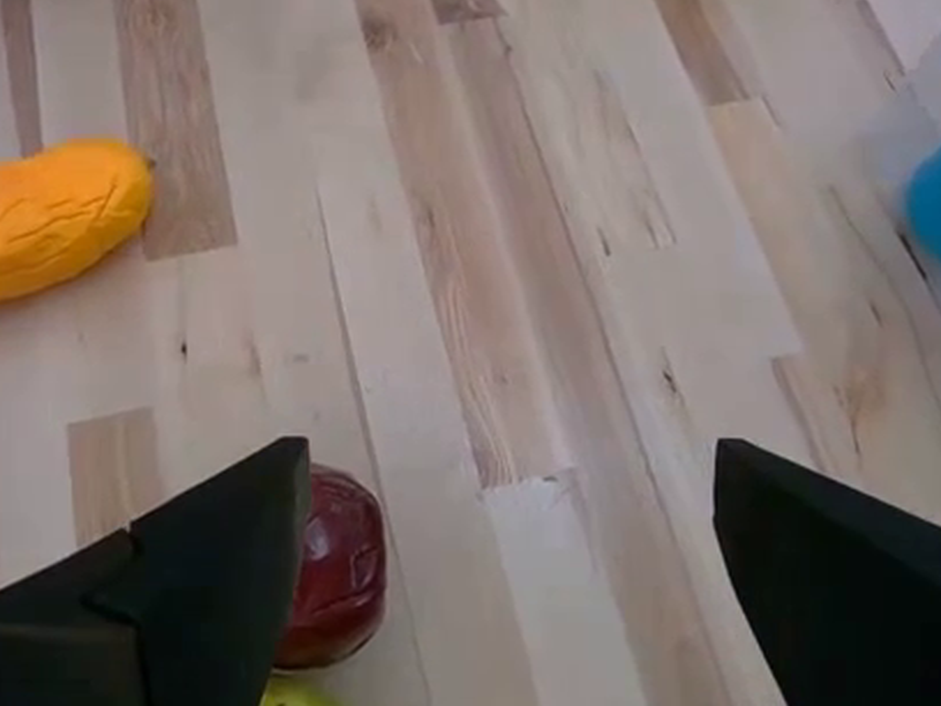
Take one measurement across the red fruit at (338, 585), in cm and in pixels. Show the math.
Actual size ≈ 6.4 cm
Edges: (324, 664), (358, 485)
Size in pixels = √((358 - 324)² + (664 - 485)²) = 182 px
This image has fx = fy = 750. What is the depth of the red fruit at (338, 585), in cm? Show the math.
Distance = focal length × actual size / size in pixels = 750 × 6.4 / 182 = 26.4 cm
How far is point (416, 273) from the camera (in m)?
0.375
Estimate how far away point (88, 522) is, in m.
0.325
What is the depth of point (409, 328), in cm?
36.5
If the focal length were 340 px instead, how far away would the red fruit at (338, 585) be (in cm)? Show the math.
Distance = focal length × actual size / size in pixels = 340 × 6.4 / 182 = 12.0 cm
